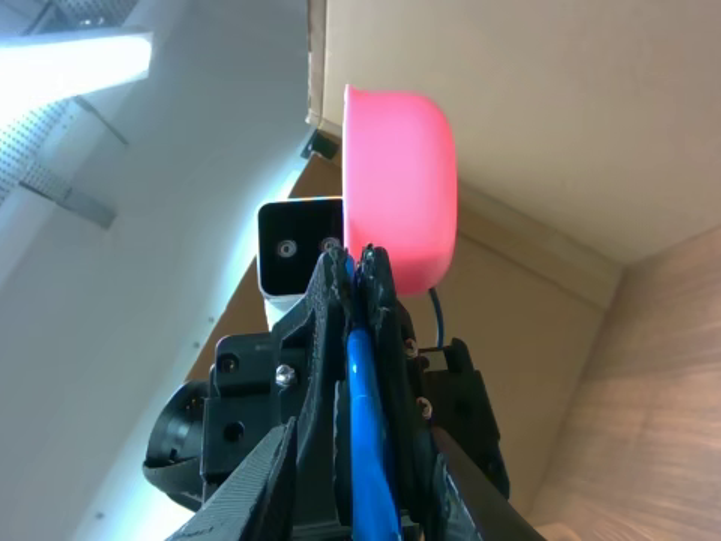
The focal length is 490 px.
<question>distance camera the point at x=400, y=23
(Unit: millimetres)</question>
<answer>747mm</answer>
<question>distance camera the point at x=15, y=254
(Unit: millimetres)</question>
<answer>2432mm</answer>
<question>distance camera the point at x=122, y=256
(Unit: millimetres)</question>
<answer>2475mm</answer>
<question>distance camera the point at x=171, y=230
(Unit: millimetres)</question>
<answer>2517mm</answer>
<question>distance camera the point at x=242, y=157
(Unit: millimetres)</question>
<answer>2608mm</answer>
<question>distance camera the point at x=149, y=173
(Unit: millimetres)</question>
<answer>2562mm</answer>
